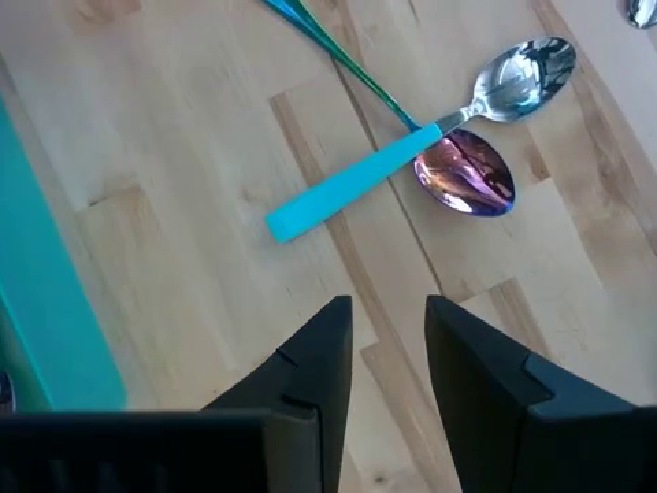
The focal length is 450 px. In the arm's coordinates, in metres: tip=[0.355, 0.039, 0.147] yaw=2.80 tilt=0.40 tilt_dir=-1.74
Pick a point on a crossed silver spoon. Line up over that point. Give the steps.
Crossed silver spoon: pixel (523, 74)
Where the gripper would land: (396, 287)
Gap right in the image ≈ 0.073 m
Gap up in the image ≈ 0.121 m
Image right, in the arm's axes = (cos(yaw), sin(yaw)) = (cos(2.80), sin(2.80)) = (-0.942, 0.335)
Image up, in the arm's axes = (-sin(yaw), cos(yaw)) = (-0.335, -0.942)
Move = gap right * image right + gap up * image up = 0.073 * (-0.942, 0.335) + 0.121 * (-0.335, -0.942) = (-0.109, -0.090) m
Goal = tip + move = (0.355, 0.039) + (-0.109, -0.090) = (0.246, -0.051) m
Distance to move = sqrt((-0.109)^2 + (-0.090)^2) = 0.141 m
Lined up before the move (within 0.02 m)? 0.141 >= 0.02, so no
